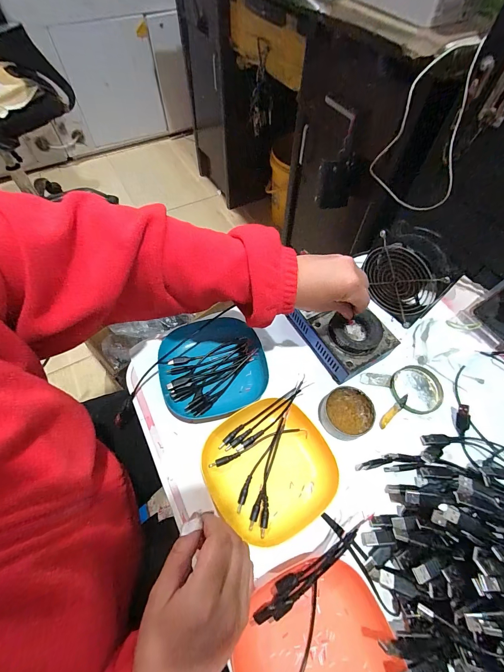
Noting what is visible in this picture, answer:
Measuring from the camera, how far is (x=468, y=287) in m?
0.515

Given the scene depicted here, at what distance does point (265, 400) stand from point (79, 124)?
1.750 metres

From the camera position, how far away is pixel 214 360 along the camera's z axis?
0.429m

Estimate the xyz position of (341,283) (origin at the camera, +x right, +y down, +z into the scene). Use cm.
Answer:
(9.6, -5.6, 31.8)

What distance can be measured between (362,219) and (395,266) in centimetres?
32.2

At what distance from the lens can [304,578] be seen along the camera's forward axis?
290mm

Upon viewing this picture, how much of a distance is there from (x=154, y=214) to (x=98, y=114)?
1.650 meters

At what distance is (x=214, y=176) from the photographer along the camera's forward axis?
1484mm

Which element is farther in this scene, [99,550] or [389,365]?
[389,365]

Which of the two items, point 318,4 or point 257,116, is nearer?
point 318,4

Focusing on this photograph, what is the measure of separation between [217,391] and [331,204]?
1.845ft

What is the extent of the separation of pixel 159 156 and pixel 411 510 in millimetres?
1794

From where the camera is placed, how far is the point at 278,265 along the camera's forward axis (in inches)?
12.25

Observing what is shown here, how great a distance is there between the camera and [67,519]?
23.4cm

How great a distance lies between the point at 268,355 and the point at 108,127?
5.592 ft

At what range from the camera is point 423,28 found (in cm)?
41.6

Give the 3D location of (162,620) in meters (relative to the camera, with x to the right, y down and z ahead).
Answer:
(-0.063, 0.202, 0.211)

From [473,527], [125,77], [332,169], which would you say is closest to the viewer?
[473,527]

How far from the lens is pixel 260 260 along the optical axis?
0.315 metres

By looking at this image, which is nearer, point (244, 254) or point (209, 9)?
point (244, 254)

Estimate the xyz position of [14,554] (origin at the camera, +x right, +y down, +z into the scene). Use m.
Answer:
(-0.154, 0.142, 0.193)

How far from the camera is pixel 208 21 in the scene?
979 millimetres

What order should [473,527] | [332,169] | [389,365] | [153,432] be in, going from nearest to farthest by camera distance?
1. [473,527]
2. [153,432]
3. [389,365]
4. [332,169]
